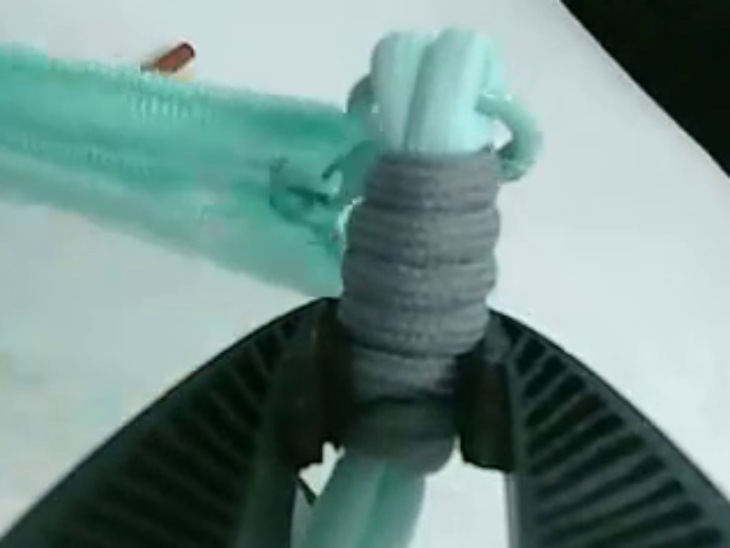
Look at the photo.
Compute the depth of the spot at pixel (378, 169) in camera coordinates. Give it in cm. It's 13.0 cm away.
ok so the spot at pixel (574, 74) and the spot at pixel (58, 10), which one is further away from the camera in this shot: The spot at pixel (574, 74) is deeper.
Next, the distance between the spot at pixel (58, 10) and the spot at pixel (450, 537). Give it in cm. Around 27.8 cm, point to point.
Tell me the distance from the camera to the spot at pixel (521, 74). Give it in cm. It's roughly 54.2 cm from the lens.
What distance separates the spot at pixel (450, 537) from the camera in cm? 42.0 cm, roughly.
